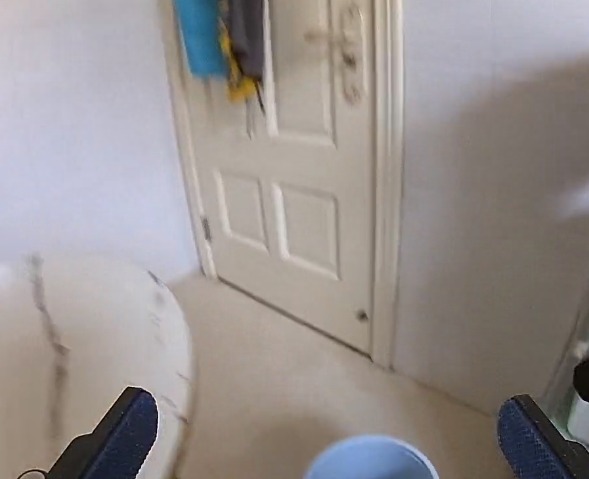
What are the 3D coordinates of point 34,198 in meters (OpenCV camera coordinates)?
(-0.890, -0.156, 1.220)

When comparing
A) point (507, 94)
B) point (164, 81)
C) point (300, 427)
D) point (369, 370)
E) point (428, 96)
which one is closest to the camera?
point (507, 94)

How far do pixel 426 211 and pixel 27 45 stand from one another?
1.330m

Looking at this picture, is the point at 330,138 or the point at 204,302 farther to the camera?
the point at 204,302

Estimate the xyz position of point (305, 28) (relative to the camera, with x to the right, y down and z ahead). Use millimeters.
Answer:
(20, -552, 990)

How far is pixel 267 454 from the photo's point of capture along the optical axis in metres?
0.933

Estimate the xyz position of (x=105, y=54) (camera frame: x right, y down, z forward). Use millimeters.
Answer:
(-679, -667, 1271)

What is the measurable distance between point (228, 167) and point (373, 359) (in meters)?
0.803

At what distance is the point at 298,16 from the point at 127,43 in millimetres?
714

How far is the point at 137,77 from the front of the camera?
1.396 meters

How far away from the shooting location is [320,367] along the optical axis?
1214 millimetres

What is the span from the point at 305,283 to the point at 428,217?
530 millimetres

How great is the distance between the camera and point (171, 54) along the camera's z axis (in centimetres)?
143.0

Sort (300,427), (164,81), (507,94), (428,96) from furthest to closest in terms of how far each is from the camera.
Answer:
1. (164,81)
2. (300,427)
3. (428,96)
4. (507,94)

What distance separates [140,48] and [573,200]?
1460 mm

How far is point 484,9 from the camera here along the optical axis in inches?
26.42

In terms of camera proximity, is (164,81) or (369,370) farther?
(164,81)

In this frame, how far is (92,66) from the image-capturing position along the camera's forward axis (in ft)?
4.108

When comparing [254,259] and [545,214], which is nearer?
[545,214]

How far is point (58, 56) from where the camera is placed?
114.5cm

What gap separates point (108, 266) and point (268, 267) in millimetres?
1035

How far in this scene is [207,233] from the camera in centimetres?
168.3

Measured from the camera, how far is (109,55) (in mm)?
1285
